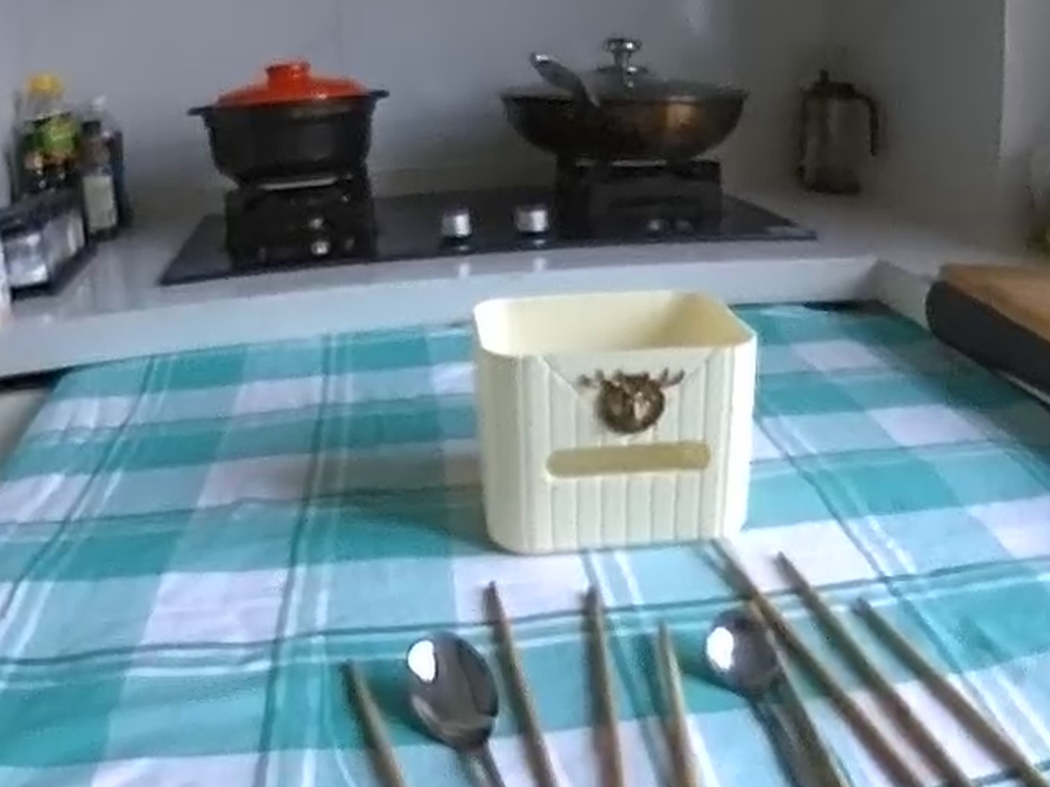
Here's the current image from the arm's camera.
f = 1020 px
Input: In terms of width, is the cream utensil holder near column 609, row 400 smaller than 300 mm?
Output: yes
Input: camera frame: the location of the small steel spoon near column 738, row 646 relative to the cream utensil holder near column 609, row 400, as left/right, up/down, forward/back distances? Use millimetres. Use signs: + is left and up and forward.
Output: [-55, -130, -78]
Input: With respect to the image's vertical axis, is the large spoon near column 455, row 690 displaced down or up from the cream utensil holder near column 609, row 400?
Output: down
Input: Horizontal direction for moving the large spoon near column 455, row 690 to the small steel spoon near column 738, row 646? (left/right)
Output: right
